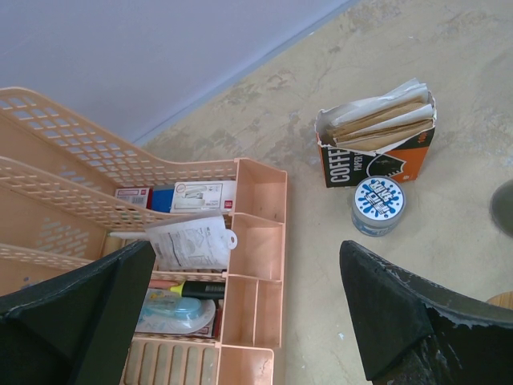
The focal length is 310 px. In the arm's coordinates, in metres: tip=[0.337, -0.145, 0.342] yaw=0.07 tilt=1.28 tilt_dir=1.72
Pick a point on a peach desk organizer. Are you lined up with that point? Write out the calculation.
Peach desk organizer: pixel (62, 164)
Going straight down, the gripper lands at: (310, 309)
Gap right in the image ≈ -0.334 m
Gap up in the image ≈ 0.193 m
Image right, in the arm's axes = (cos(yaw), sin(yaw)) = (cos(0.07), sin(0.07)) = (0.998, 0.070)
Image up, in the arm's axes = (-sin(yaw), cos(yaw)) = (-0.070, 0.998)
Move = gap right × image right + gap up × image up = -0.334 × (0.998, 0.070) + 0.193 × (-0.070, 0.998) = (-0.347, 0.169) m
Target = tip + move = (0.337, -0.145) + (-0.347, 0.169) = (-0.010, 0.024) m
Length of the move = √((-0.347)² + 0.169²) = 0.386 m
Lined up (within 0.02 m)? 0.386 ≥ 0.02, so no
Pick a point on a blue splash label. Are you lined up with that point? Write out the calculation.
Blue splash label: pixel (378, 196)
Going straight down, the gripper lands at: (310, 309)
Gap right in the image ≈ 0.102 m
Gap up in the image ≈ 0.127 m
Image right, in the arm's axes = (cos(yaw), sin(yaw)) = (cos(0.07), sin(0.07)) = (0.998, 0.070)
Image up, in the arm's axes = (-sin(yaw), cos(yaw)) = (-0.070, 0.998)
Move = gap right × image right + gap up × image up = 0.102 × (0.998, 0.070) + 0.127 × (-0.070, 0.998) = (0.093, 0.134) m
Target = tip + move = (0.337, -0.145) + (0.093, 0.134) = (0.430, -0.011) m
Length of the move = √(0.093² + 0.134²) = 0.163 m
Lined up (within 0.02 m)? 0.163 ≥ 0.02, so no
